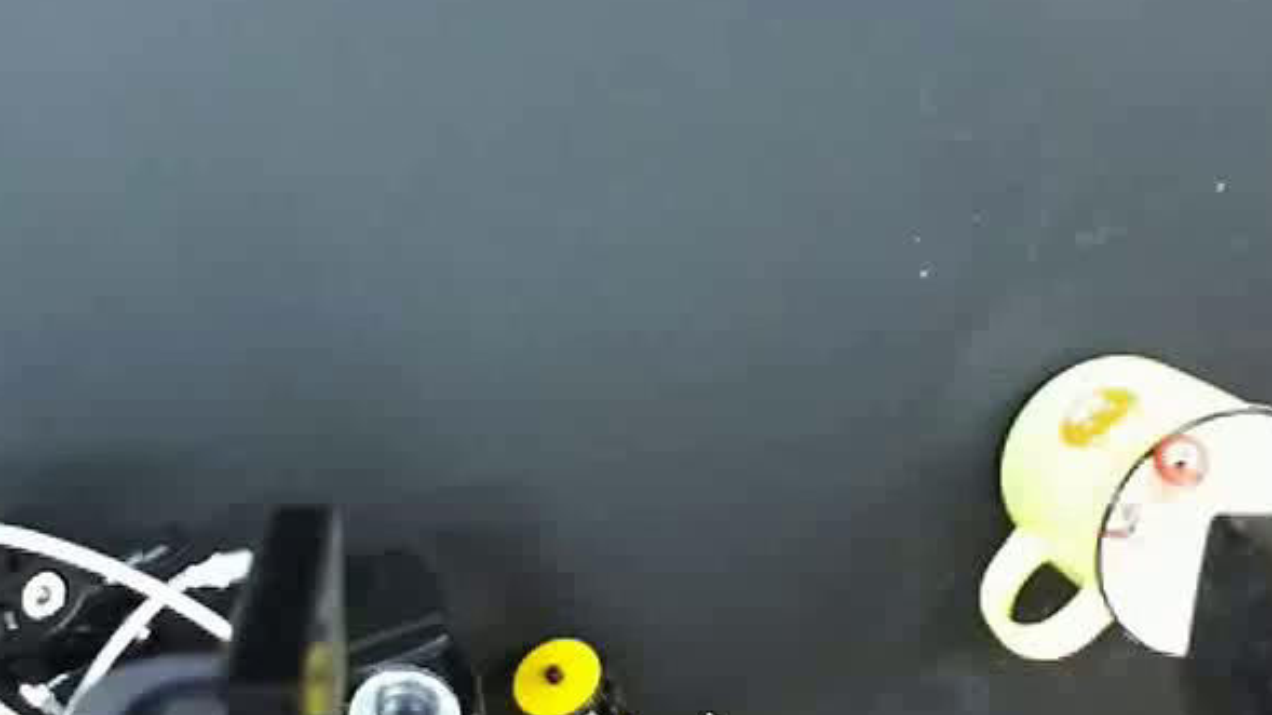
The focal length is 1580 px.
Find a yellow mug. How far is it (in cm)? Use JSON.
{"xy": [1137, 454], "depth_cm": 56.2}
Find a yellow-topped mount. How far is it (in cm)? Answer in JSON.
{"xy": [562, 670], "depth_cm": 58.2}
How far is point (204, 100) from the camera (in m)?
0.54
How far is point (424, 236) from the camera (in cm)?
56.2
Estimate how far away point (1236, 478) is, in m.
0.55
